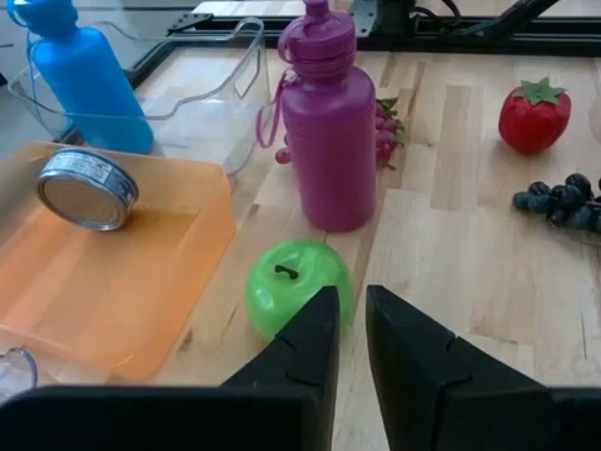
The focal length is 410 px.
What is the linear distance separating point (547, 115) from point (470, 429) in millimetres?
410

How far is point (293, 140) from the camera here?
0.316 metres

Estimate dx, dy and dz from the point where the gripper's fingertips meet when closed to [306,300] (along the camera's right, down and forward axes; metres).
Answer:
(-0.011, 0.028, 0.153)

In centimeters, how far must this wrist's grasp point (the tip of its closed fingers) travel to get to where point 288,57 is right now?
21.4

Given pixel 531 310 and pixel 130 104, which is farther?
pixel 130 104

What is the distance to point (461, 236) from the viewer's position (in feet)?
1.181

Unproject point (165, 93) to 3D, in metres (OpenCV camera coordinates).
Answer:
(-0.196, -0.192, 0.598)

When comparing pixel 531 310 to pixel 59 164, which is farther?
pixel 59 164

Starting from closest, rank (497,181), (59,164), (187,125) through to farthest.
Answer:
1. (59,164)
2. (497,181)
3. (187,125)

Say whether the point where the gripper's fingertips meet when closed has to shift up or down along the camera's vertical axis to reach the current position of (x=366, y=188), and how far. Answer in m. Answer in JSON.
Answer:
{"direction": "up", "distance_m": 0.052}

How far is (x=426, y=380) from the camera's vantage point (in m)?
0.064

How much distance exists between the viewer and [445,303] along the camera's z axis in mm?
319

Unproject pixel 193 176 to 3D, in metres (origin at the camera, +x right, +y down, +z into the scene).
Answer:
(-0.100, -0.046, 0.384)

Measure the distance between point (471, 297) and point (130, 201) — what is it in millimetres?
325

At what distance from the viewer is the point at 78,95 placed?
1.390ft

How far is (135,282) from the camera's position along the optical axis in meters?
0.380

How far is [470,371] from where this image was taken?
6.1cm

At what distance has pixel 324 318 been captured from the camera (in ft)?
0.271

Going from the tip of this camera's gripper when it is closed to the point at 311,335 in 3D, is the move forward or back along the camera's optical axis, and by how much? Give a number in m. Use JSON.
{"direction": "back", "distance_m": 0.034}

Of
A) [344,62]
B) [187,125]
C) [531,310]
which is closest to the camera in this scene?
[344,62]

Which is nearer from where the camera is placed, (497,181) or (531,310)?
(531,310)

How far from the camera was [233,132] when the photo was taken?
1.673ft

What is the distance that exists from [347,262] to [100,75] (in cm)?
31.7

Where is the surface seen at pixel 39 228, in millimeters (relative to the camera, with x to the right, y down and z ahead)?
(-281, 4, 445)

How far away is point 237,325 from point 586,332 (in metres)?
0.267

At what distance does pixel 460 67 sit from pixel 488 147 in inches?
6.77

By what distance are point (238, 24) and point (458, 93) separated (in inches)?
15.81
